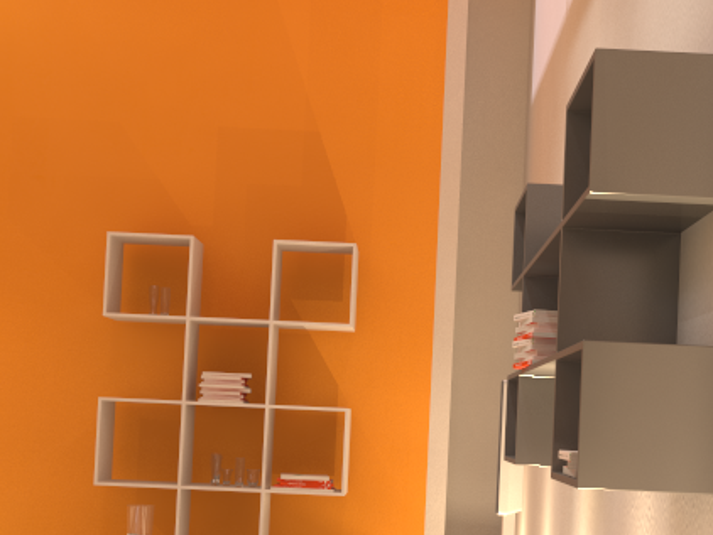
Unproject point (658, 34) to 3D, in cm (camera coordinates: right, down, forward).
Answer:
(72, -56, 360)

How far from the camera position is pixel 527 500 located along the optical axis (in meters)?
6.61

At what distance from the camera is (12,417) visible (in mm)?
7522

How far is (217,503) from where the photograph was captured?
7.44 meters

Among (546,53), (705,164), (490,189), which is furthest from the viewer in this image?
(490,189)

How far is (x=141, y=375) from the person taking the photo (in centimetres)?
752

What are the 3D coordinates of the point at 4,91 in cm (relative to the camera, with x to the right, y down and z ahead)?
(-176, -87, 769)

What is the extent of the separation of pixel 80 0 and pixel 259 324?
1908mm

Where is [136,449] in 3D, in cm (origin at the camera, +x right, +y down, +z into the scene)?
(-109, 91, 748)

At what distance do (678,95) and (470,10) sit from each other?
559 centimetres

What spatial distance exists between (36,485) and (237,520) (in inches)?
39.9

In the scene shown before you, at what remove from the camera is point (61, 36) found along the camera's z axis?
25.3 ft

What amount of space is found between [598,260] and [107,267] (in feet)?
14.4

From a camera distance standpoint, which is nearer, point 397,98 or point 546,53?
point 546,53

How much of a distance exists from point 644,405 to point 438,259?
16.1 ft

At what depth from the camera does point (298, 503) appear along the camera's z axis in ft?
24.4

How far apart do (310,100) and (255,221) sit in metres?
0.67

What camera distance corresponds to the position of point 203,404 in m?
7.09

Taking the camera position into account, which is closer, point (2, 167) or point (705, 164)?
point (705, 164)

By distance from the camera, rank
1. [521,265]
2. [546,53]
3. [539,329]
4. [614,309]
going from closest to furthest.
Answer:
[614,309] < [539,329] < [521,265] < [546,53]

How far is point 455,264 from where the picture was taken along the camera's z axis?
753 centimetres

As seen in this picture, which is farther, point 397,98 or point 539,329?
point 397,98

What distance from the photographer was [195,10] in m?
7.70
